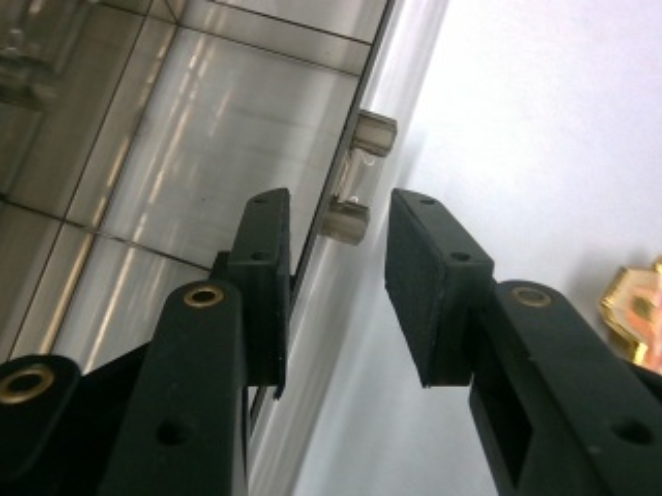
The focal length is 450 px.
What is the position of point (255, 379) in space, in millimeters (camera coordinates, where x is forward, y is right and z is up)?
(85, -14, -25)

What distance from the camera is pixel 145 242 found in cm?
13.7

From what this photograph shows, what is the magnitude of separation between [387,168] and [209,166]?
55 mm

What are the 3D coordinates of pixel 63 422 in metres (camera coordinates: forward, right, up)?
(0.055, -0.034, -0.022)

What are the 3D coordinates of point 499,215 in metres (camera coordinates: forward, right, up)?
(0.134, 0.049, 0.009)

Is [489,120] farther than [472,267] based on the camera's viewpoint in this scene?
Yes

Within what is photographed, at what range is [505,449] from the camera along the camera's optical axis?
6.8 centimetres

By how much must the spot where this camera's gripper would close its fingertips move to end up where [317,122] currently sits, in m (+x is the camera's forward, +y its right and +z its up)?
(0.029, -0.008, 0.041)

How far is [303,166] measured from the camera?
0.455 feet

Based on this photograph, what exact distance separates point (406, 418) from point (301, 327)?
0.039 meters

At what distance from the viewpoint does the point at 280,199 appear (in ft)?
0.342

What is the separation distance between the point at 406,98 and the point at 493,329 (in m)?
0.089

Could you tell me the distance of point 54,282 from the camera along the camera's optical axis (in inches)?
5.29

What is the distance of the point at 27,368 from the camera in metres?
0.062

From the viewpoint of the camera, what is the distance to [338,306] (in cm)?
13.2

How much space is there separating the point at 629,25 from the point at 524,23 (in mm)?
31

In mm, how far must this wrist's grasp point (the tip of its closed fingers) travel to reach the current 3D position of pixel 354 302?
24

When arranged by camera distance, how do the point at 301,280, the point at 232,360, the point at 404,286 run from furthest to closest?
the point at 301,280, the point at 404,286, the point at 232,360

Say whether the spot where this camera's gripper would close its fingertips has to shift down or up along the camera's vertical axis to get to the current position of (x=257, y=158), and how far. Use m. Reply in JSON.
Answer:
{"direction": "up", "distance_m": 0.030}

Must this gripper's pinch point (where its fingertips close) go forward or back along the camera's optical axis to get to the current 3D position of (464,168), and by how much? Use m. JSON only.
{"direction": "forward", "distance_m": 0.024}

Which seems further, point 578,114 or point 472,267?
point 578,114

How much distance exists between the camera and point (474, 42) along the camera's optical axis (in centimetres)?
14.2

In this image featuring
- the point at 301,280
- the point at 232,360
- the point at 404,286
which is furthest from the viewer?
the point at 301,280

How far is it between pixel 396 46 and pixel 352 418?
114 millimetres

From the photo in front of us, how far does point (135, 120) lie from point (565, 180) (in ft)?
0.439

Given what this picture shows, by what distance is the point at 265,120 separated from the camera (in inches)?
5.57

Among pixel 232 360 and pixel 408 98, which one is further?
pixel 408 98
